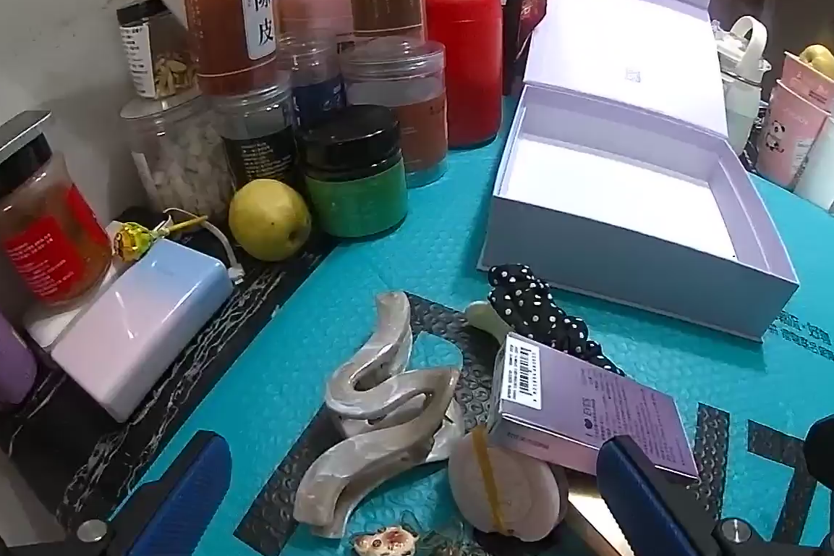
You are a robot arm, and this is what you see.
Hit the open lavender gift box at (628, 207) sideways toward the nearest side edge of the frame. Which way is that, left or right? right
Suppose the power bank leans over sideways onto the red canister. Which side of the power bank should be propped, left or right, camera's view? right
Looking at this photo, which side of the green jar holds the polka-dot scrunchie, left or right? right
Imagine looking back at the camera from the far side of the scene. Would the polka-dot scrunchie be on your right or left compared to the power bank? left
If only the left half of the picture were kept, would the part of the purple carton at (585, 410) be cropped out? yes
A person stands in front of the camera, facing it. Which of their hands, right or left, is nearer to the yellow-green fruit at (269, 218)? right
